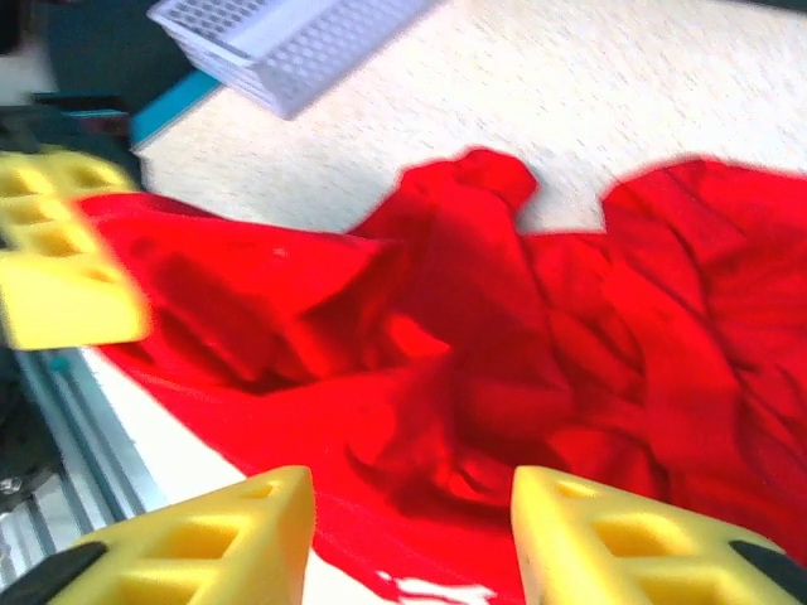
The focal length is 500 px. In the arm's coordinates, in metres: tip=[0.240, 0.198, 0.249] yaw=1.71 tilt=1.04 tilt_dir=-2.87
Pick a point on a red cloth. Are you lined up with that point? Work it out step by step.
Red cloth: pixel (419, 353)
Spot straight below the gripper: (485, 561)
Gap right in the picture ≈ -0.016 m
Gap up in the picture ≈ 0.077 m
Picture right, in the arm's axes = (cos(yaw), sin(yaw)) = (cos(1.71), sin(1.71)) = (-0.139, 0.990)
Picture up, in the arm's axes = (-sin(yaw), cos(yaw)) = (-0.990, -0.139)
Move = gap right × picture right + gap up × picture up = -0.016 × (-0.139, 0.990) + 0.077 × (-0.990, -0.139) = (-0.074, -0.027) m
Target = tip + move = (0.240, 0.198) + (-0.074, -0.027) = (0.166, 0.171) m
Distance to move = √((-0.074)² + (-0.027)²) = 0.079 m
Lined up (within 0.02 m)? 0.079 ≥ 0.02, so no
